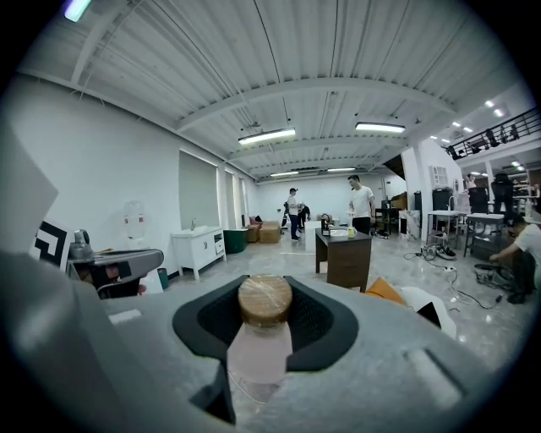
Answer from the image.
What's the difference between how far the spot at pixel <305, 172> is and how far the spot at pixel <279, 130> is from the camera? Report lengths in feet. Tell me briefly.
By about 9.5 ft.
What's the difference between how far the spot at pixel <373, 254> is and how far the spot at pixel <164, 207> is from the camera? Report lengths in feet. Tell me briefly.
By about 1.0 ft.
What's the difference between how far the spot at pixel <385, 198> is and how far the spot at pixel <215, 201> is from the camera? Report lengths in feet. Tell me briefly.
By about 3.0 ft.
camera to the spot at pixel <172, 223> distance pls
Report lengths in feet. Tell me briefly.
It's 6.5 ft away.
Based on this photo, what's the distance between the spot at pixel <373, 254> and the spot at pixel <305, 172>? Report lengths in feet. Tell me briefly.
They're about 12.8 ft apart.
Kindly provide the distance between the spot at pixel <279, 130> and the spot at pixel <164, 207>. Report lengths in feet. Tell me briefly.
Straight line: 8.1 ft.
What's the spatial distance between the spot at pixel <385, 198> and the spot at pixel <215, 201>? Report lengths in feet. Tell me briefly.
The distance is about 22.1 ft.
